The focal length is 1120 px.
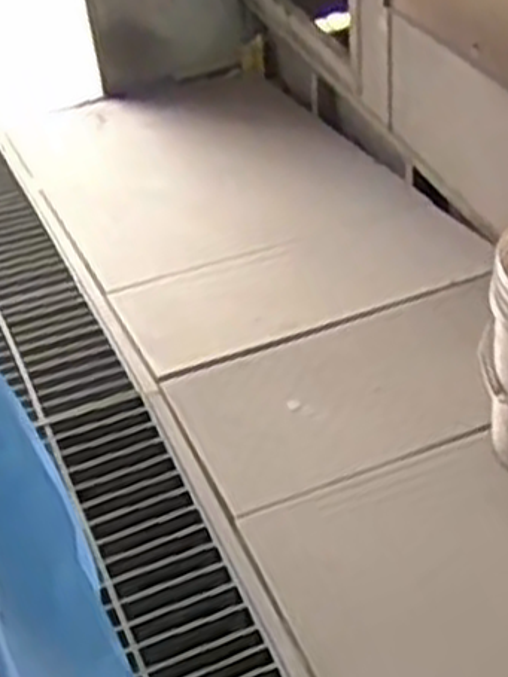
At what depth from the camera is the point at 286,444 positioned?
189.7 centimetres

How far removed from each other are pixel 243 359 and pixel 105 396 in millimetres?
264

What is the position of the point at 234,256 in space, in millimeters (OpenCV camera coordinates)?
(-40, -173, 2418)

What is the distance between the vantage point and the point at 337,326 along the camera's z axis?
216.3cm

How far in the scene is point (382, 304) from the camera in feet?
7.180

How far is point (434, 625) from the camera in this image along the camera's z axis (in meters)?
1.825

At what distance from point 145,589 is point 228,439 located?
33.6cm

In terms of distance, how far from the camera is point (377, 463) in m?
1.844

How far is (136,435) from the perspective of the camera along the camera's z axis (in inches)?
76.81

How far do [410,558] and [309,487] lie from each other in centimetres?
21.1

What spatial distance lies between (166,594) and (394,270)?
2.923 ft

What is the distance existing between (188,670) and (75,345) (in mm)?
853

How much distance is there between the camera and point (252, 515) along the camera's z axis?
5.802 feet

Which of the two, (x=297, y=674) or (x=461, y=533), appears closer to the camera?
(x=297, y=674)

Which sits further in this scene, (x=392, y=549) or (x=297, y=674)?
(x=392, y=549)

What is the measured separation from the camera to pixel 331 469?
1.842m

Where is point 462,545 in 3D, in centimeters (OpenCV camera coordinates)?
(35.6, 35.4, 187.9)

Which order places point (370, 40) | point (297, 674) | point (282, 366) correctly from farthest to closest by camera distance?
1. point (370, 40)
2. point (282, 366)
3. point (297, 674)

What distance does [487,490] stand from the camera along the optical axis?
1894 millimetres

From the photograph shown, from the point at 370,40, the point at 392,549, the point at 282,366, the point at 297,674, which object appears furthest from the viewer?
the point at 370,40

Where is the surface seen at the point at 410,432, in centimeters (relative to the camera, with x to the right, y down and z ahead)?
(26.6, 16.0, 188.7)

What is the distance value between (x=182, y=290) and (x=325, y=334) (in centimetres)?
32.7

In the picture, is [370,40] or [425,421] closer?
[425,421]
